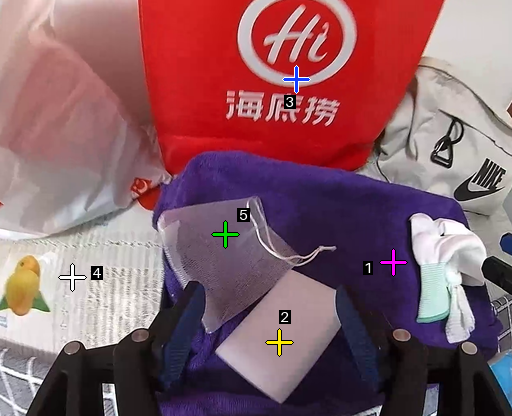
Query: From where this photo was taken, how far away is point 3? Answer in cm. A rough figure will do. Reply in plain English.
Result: Along the camera's viewing axis, point 3 is 18 cm out.
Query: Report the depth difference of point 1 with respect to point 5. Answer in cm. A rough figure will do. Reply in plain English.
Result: With point 5 set to zero depth, point 1 sits at 3 cm.
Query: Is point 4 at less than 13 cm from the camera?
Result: No.
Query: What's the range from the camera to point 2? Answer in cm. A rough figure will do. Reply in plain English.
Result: The distance between the lens and point 2 is 13 cm.
